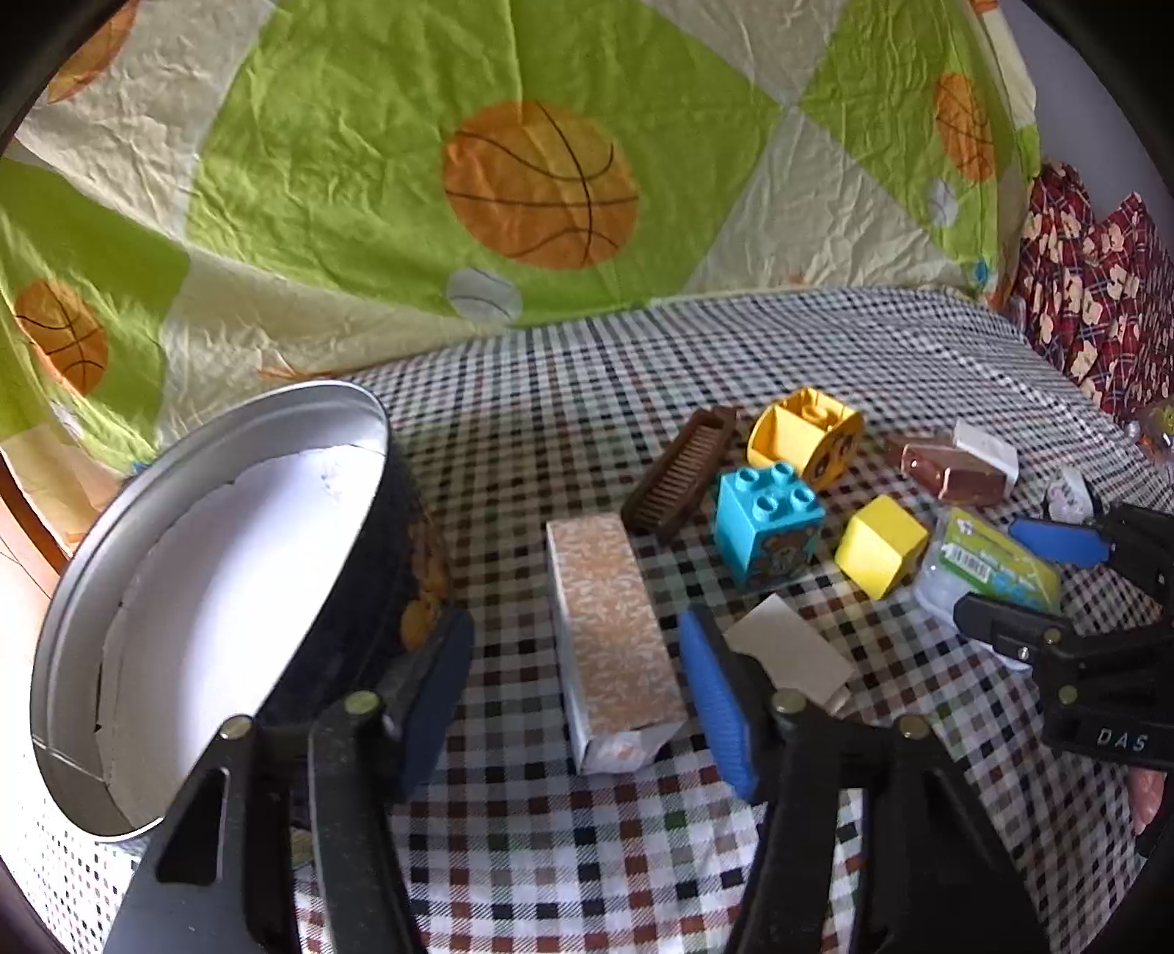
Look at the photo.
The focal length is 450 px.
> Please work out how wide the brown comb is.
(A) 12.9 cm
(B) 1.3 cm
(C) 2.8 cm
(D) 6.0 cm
(C) 2.8 cm
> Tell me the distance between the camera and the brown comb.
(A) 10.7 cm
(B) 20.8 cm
(B) 20.8 cm
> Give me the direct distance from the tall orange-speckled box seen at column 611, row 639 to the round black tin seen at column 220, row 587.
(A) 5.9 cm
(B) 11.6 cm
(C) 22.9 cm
(C) 22.9 cm
